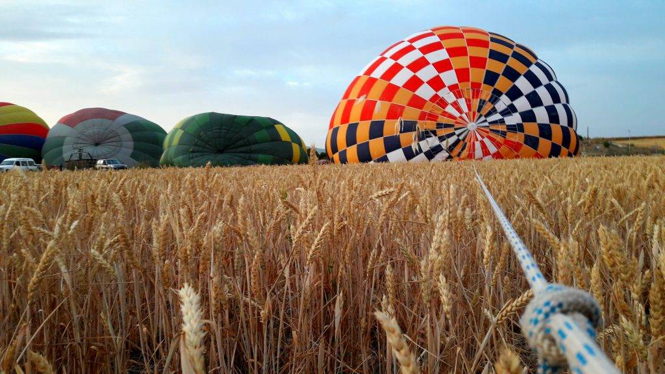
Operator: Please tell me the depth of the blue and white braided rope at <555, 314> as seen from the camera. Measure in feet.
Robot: Somewhere near 11.0 ft.
